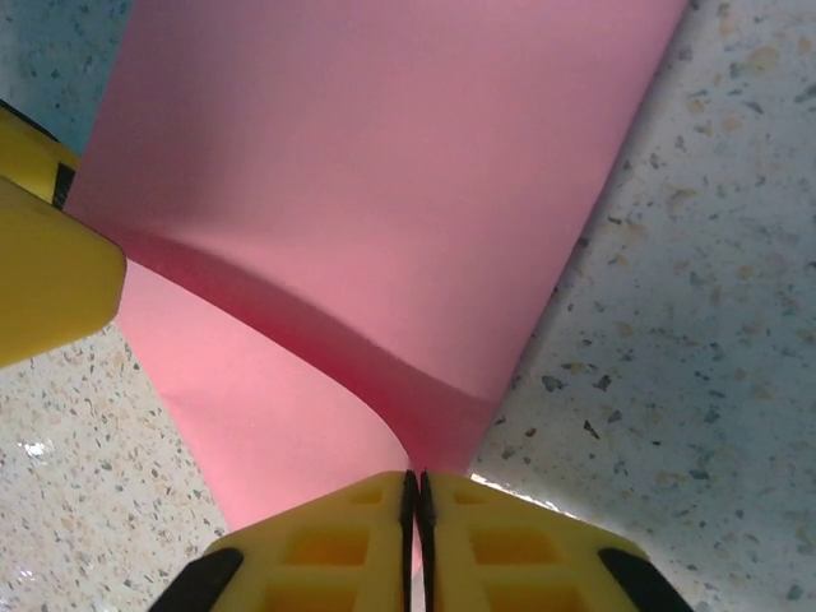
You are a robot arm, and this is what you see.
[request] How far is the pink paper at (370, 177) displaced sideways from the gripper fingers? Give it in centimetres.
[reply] Left 1.0 cm.
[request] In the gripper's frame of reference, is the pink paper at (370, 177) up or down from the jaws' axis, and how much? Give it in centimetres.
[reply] Up 5.0 cm.
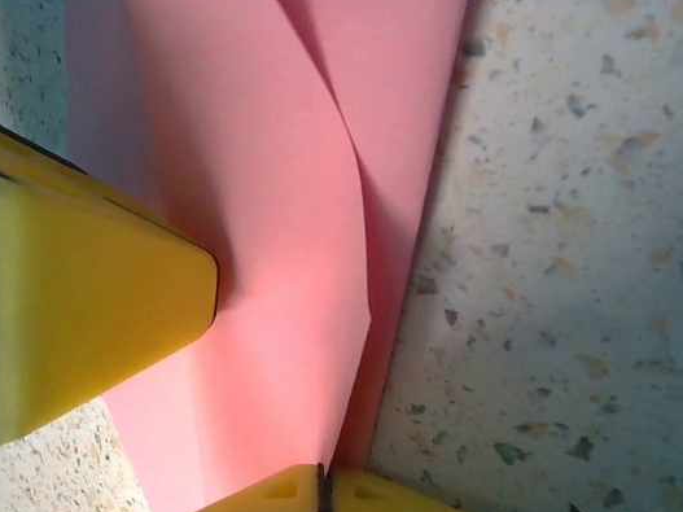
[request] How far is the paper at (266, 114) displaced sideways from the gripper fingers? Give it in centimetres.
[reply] Left 1.0 cm.
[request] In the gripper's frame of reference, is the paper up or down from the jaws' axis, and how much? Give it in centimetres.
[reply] Up 6.4 cm.
